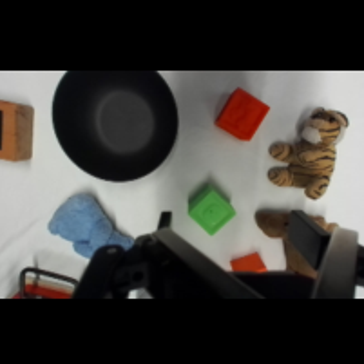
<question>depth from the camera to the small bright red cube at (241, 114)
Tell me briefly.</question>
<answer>Approximately 317 mm.</answer>
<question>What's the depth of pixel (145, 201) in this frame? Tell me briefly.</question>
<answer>Depth: 393 mm.</answer>
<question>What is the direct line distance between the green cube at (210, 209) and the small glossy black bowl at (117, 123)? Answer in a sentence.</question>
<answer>It's about 208 mm.</answer>
